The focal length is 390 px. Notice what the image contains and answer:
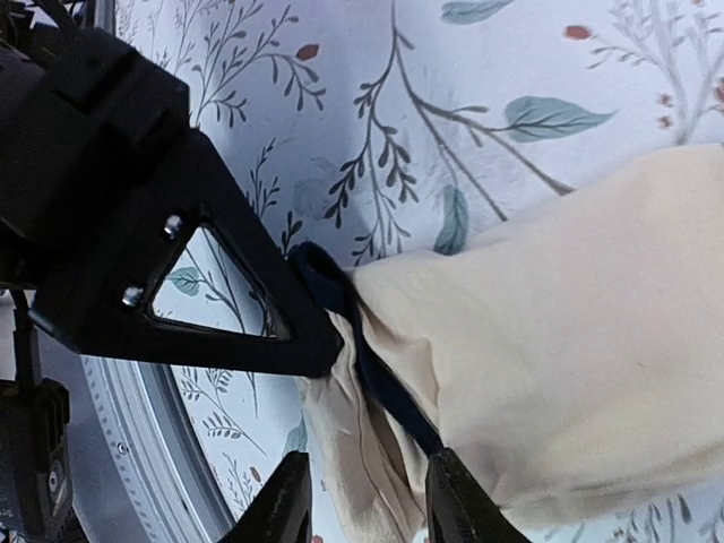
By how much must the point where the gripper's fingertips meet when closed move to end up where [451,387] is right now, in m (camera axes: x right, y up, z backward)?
(0.024, 0.018, -0.013)

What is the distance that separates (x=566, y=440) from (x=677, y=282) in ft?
0.170

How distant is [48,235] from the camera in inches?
2.39

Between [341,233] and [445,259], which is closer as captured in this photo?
[445,259]

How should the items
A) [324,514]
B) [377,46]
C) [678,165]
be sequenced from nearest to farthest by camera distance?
[678,165]
[377,46]
[324,514]

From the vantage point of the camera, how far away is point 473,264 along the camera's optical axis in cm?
10.4

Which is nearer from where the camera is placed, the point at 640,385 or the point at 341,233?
the point at 640,385

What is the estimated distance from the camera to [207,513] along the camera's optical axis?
0.204 m

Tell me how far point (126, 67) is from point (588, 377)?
13.1cm

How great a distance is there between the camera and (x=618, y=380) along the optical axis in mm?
83

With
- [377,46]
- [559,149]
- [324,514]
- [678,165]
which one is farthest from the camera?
[324,514]

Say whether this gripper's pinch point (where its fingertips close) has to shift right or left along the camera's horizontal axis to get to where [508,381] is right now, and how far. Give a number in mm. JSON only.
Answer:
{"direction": "right", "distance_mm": 38}

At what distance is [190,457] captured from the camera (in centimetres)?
21.4

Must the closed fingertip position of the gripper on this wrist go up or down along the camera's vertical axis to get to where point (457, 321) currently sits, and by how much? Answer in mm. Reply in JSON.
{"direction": "up", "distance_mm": 37}

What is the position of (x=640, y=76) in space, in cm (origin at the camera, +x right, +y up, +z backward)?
(7.7, 5.3, -7.9)

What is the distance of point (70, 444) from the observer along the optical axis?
14.22 inches

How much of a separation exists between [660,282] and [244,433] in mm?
174

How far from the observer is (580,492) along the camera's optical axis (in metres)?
0.088

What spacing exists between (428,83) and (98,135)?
95mm

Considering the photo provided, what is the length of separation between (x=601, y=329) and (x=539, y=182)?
4.3 centimetres

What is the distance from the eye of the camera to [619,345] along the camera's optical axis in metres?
0.083

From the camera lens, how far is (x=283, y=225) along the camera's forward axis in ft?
0.474

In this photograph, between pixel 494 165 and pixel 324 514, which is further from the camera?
pixel 324 514

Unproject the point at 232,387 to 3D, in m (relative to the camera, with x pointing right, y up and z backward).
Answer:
(-0.061, -0.055, -0.166)

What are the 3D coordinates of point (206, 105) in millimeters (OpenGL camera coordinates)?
(-79, 81, -170)

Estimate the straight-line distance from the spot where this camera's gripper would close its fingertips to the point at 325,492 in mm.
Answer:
65

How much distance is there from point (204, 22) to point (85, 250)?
16.9cm
